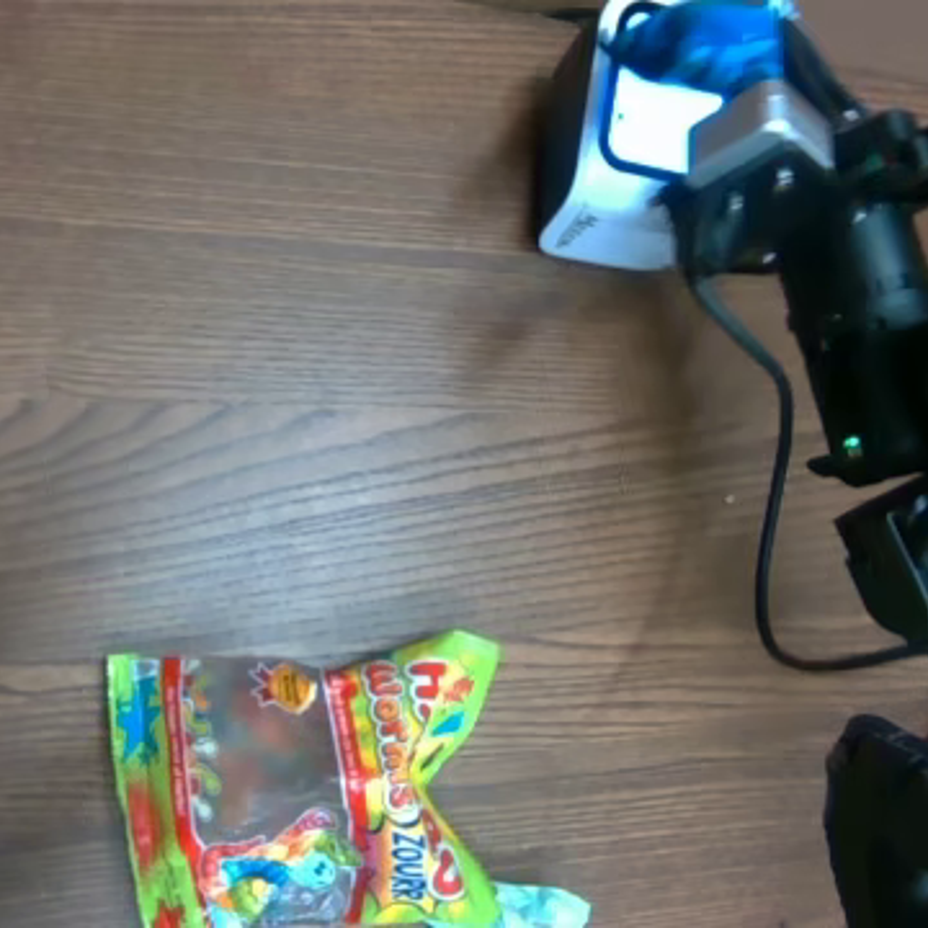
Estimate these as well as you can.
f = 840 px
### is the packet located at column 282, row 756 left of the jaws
Yes

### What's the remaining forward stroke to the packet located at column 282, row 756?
196mm

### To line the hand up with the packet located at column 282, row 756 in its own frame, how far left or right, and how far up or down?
40mm left and 197mm down

